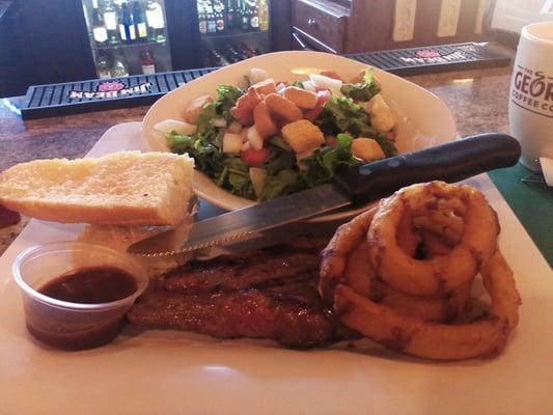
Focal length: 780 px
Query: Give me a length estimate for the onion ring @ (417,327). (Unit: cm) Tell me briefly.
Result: About 9.6 centimetres, I think.
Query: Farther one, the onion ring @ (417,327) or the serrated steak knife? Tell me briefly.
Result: Probably the serrated steak knife.
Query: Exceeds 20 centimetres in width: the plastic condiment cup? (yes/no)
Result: No
